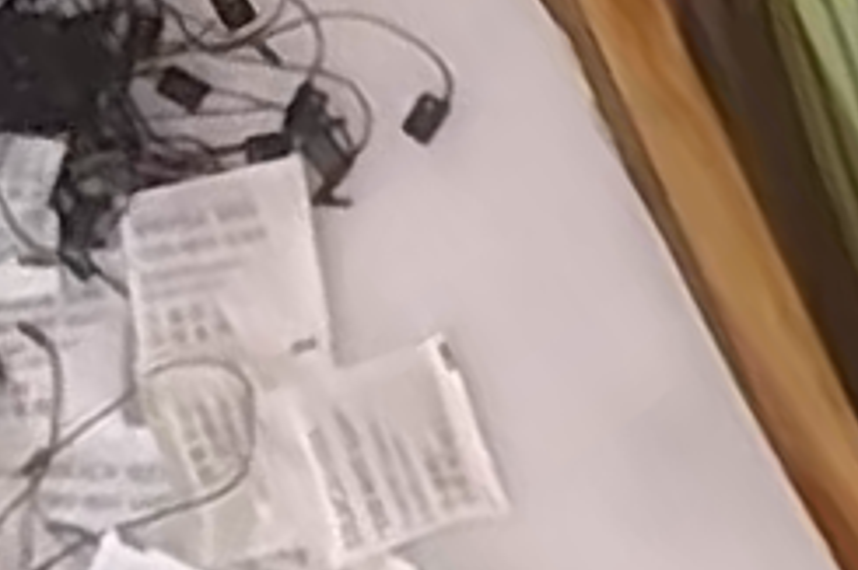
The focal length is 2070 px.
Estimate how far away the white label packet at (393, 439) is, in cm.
41.1
